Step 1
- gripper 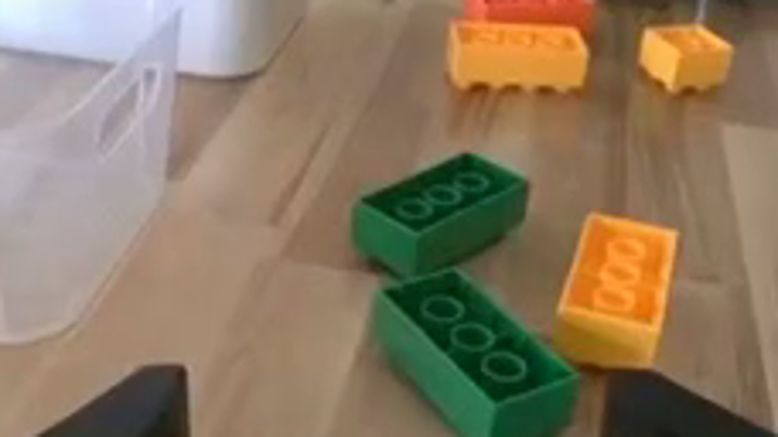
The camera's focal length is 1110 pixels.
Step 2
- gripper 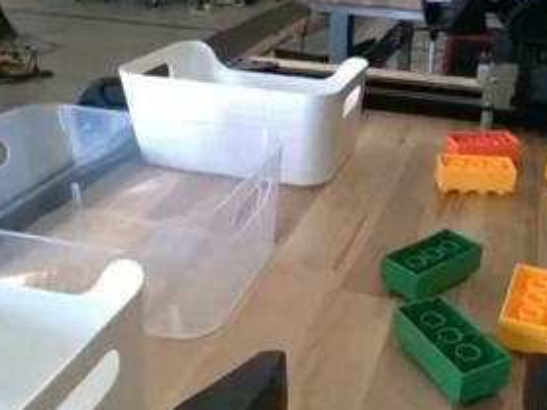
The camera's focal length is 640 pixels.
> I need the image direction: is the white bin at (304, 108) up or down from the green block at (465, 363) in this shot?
Up
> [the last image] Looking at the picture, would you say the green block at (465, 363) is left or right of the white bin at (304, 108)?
Right
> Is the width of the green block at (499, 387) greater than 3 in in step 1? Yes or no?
No
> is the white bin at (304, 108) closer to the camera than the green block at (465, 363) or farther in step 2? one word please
Farther
